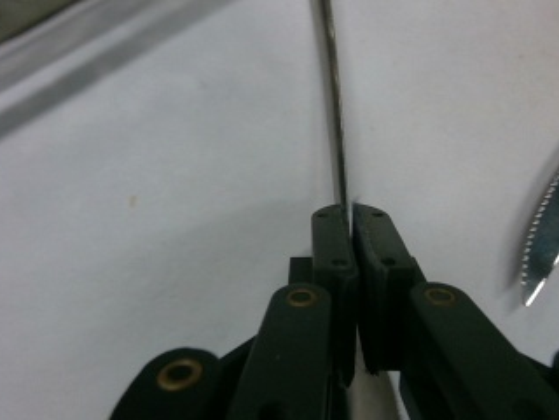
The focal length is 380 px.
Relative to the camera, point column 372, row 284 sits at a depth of 7 cm.
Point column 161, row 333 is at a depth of 12 cm.
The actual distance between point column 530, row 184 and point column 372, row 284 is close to 8 cm.
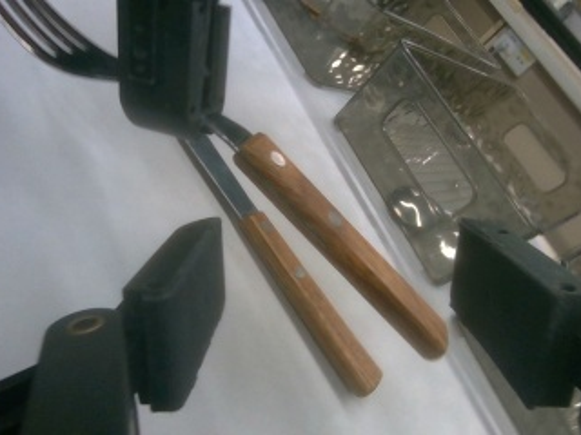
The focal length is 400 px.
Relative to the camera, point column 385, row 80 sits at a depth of 27 cm.
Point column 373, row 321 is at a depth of 22 cm.
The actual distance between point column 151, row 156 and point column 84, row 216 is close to 5 cm.
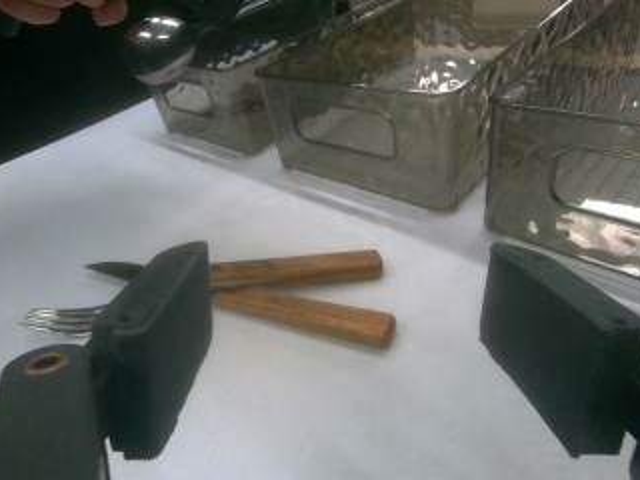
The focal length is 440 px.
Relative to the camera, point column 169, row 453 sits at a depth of 18 cm.
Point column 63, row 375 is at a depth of 6 cm.
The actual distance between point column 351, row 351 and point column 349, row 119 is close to 14 cm.
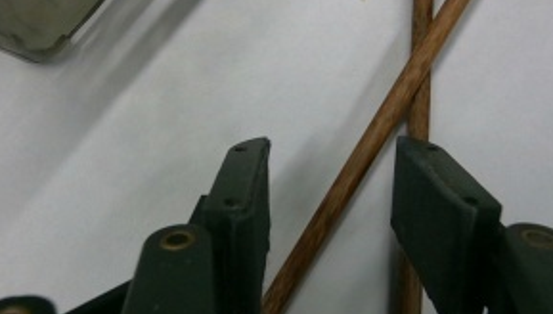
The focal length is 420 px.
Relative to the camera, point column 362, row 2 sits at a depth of 13 cm.
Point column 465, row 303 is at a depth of 7 cm.
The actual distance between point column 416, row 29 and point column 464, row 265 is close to 8 cm.
